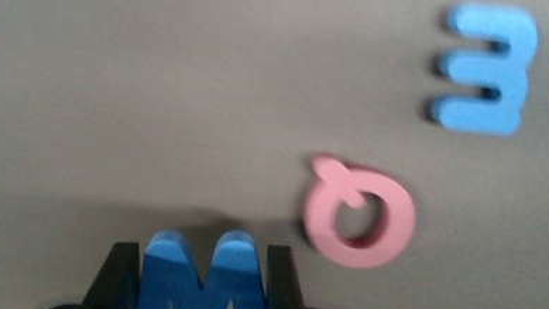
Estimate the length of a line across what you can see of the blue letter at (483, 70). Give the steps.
True size ~ 3.7 cm
Edges: (471, 130), (498, 6)
Apparent size = sqrt((498 - 471)**2 + (130 - 6)**2) = 127 px
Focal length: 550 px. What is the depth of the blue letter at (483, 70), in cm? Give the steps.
Depth = focal length * true size / apparent size = 550 * 3.7 / 127 = 16.0 cm
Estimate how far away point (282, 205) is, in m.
0.174
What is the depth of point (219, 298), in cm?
15.0
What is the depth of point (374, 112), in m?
0.168
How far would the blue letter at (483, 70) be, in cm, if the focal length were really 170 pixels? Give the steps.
Depth = focal length * true size / apparent size = 170 * 3.7 / 127 = 5.0 cm
